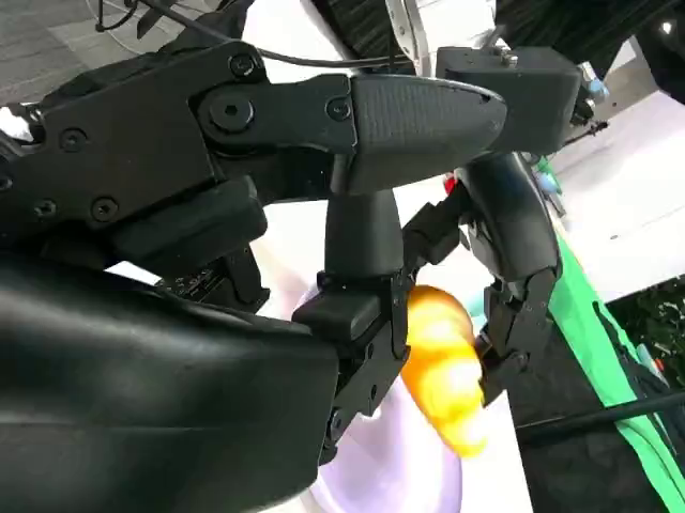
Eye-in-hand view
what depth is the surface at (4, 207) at 6.3cm
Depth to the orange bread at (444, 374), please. 19.3cm
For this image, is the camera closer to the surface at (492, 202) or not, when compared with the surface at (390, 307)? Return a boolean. false
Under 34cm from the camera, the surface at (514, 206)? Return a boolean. true
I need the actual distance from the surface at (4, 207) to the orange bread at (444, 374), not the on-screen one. 17.4cm
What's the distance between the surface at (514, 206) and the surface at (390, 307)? 9.3cm
